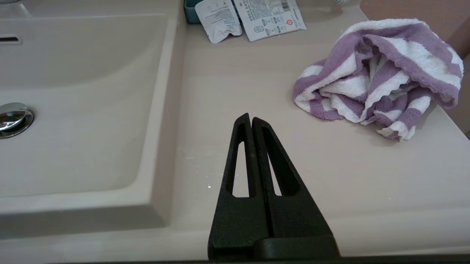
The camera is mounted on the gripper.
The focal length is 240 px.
Tell me: the cream sink basin or the purple-and-white striped towel, which is nearer the camera?
(A) the cream sink basin
(B) the purple-and-white striped towel
(B)
Let me know whether the purple-and-white striped towel exceeds 320 mm in width.
(A) No
(B) Yes
(A)
